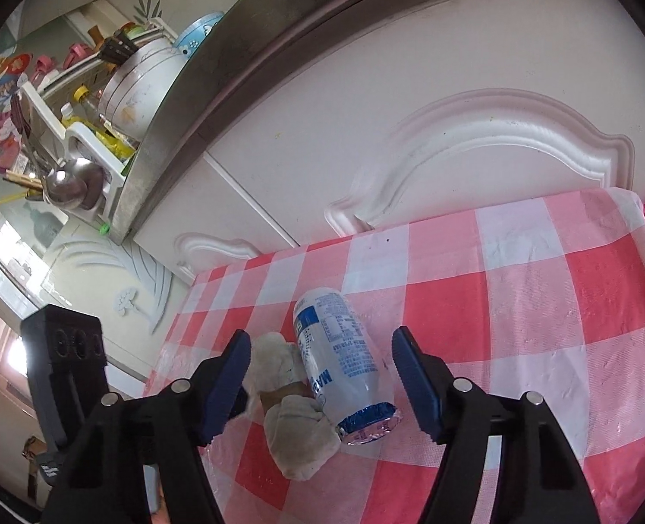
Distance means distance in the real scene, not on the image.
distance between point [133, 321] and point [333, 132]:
0.64 metres
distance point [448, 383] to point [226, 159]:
0.24 metres
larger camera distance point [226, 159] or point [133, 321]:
Point [133, 321]
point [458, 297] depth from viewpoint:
0.14 metres
